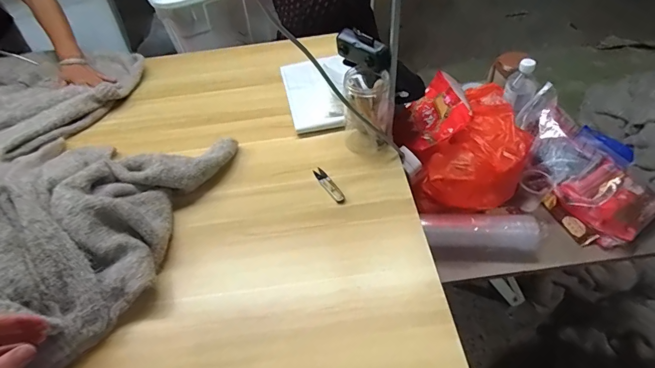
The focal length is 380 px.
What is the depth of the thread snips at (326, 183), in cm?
71.9
